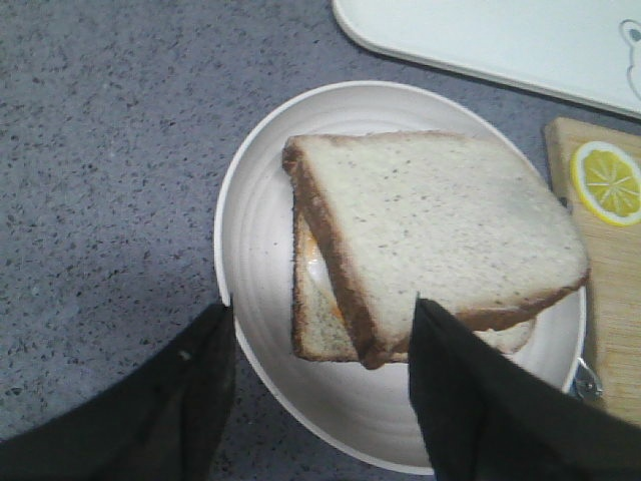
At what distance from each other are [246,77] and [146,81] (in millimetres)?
54

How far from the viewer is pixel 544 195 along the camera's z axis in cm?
26.6

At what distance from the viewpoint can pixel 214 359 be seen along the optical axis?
3.84 inches

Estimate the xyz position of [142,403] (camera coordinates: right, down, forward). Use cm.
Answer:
(-2.7, 2.8, 7.4)

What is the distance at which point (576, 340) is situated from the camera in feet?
0.84

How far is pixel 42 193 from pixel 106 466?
0.649 ft

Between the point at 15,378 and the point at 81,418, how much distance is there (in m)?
0.16

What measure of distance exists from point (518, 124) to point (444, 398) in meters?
0.28

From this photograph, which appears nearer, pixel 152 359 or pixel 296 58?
pixel 152 359

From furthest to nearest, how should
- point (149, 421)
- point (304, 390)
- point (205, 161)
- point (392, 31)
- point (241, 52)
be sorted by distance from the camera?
1. point (392, 31)
2. point (241, 52)
3. point (205, 161)
4. point (304, 390)
5. point (149, 421)

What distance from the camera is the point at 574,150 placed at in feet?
1.05

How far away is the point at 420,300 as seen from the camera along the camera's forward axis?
4.51 inches

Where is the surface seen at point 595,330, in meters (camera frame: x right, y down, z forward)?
(0.154, 0.063, 0.278)

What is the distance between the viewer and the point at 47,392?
19.9cm

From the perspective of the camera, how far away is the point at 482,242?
0.749ft

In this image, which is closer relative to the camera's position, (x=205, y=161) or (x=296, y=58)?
(x=205, y=161)

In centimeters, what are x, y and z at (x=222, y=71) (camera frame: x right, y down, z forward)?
(-5.6, -8.3, 27.9)

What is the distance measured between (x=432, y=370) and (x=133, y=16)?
0.26 meters

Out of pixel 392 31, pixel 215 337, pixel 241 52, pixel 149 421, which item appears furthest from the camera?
pixel 392 31

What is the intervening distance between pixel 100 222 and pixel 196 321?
14.8 centimetres

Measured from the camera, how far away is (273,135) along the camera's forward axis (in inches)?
9.99

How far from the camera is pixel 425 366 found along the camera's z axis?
105 mm
